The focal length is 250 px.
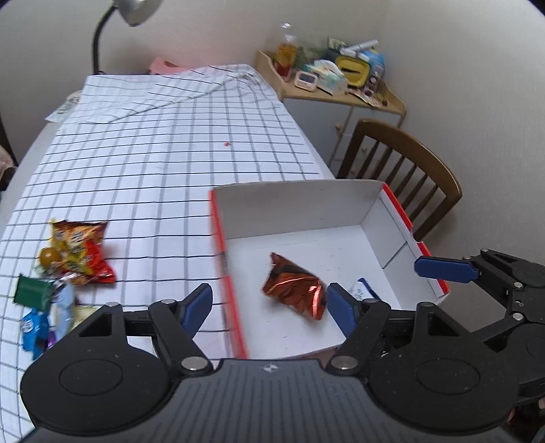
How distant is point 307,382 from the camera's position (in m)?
0.05

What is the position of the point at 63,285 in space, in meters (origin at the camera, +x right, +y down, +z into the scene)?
(-0.282, 0.080, 0.258)

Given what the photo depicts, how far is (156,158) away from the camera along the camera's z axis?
0.49 metres

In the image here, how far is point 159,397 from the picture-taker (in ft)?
0.15

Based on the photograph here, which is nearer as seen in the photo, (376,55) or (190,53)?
(190,53)

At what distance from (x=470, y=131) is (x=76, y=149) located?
48.21 inches

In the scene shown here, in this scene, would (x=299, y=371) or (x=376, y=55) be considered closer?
(x=299, y=371)

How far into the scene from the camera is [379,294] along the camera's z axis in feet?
1.24

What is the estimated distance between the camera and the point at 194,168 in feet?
1.60

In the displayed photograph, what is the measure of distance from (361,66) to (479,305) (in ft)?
3.55

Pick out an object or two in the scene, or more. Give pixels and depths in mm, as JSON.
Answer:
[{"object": "shiny red-brown snack pack", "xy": [295, 288], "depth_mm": 317}, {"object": "white checked cloth", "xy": [153, 153], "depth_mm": 497}, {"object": "cluttered side cabinet", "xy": [315, 120], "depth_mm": 867}, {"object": "wooden chair", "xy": [402, 164], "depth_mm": 865}]

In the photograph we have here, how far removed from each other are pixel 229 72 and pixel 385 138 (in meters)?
0.59

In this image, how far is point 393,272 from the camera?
0.38 m

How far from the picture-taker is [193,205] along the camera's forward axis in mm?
428

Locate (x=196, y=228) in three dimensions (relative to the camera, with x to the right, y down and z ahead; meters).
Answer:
(-0.118, 0.002, 0.398)

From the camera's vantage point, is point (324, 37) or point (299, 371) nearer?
point (299, 371)

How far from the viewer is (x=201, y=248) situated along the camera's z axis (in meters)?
0.38

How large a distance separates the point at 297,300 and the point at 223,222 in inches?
5.86
